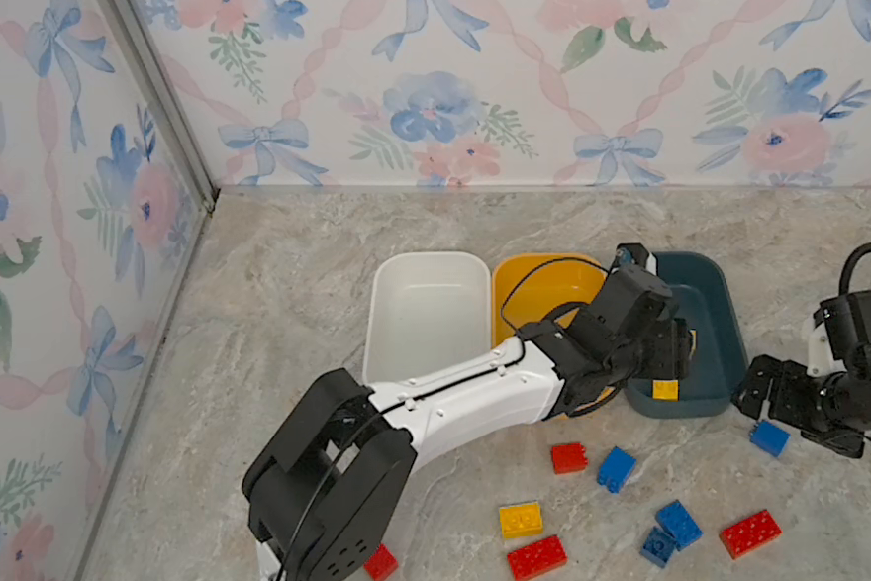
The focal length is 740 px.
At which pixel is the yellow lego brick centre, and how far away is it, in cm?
(521, 521), 88.2 cm
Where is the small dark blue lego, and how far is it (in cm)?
(659, 547), 85.2 cm
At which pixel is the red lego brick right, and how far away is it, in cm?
(761, 530), 86.2 cm
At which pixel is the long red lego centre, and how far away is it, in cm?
(528, 564), 83.8 cm
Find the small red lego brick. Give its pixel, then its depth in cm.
(567, 459), 93.7 cm
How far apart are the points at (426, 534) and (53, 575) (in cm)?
44.2
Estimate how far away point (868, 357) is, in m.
0.654
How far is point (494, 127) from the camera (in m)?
1.174
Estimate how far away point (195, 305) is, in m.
1.096
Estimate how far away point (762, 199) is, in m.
1.233
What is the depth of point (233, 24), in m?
1.034
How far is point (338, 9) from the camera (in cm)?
101.6
